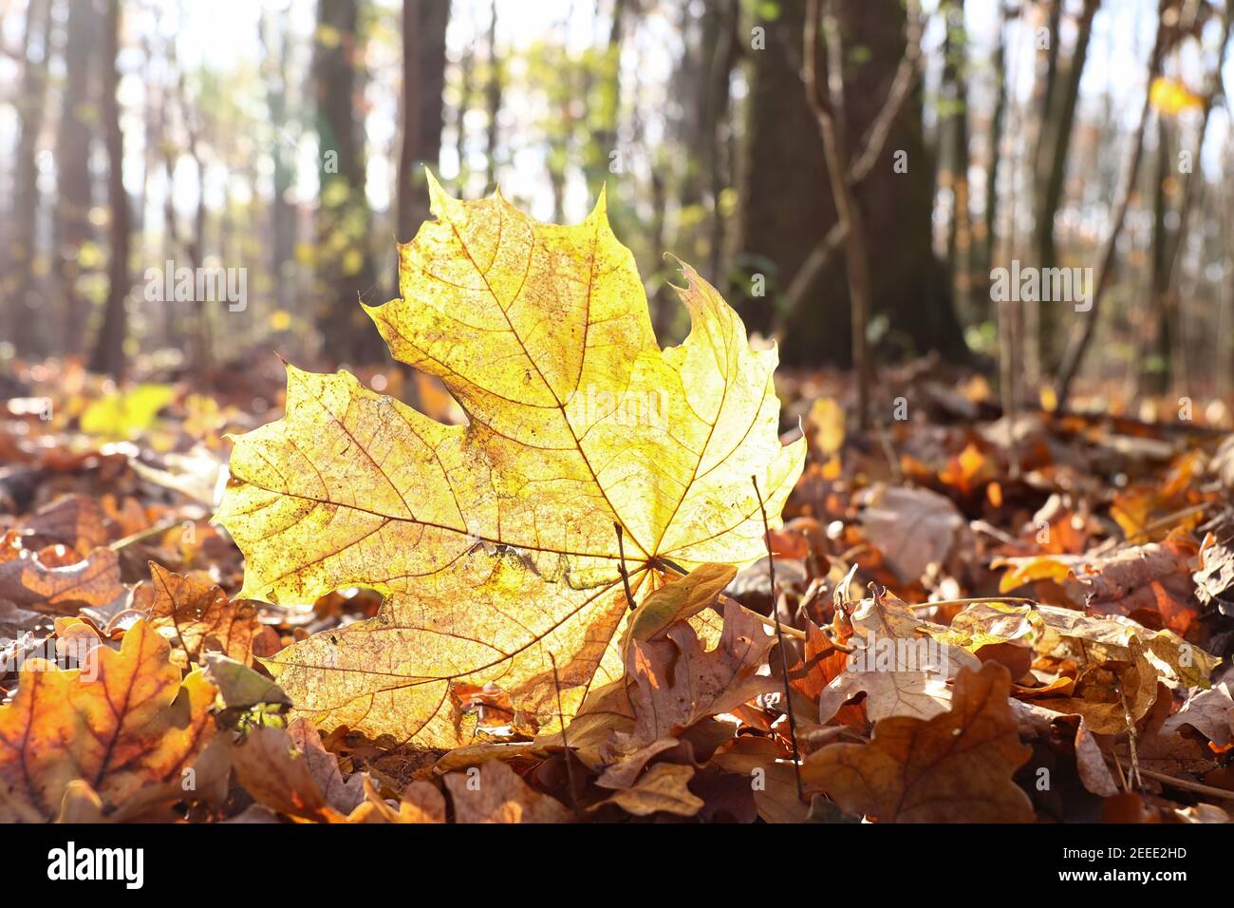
**How long is it, the small stick on ground located at (782, 646)? In mm, please. Digits only.**
81

**Measure the straight-line distance from the dry brown leaf located at (936, 761) to the small stick on ground located at (782, 646). In mm, please. Digits only.**
49

